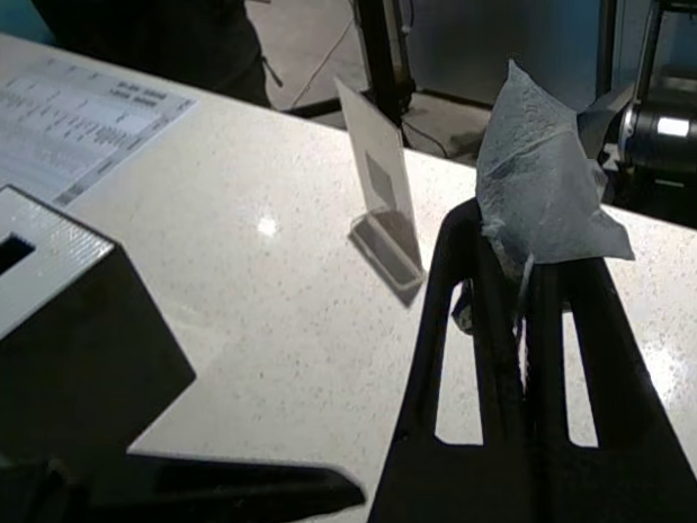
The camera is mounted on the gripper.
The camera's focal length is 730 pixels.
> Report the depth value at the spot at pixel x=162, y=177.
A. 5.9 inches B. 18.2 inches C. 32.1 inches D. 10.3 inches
C
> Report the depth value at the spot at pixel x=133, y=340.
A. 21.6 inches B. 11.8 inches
A
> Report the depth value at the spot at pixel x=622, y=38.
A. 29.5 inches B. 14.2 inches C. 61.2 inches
C
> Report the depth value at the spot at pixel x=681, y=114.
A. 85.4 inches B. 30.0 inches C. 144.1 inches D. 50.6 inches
D
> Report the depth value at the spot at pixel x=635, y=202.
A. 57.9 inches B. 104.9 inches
A
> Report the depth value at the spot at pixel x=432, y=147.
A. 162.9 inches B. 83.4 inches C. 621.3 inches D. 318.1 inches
B
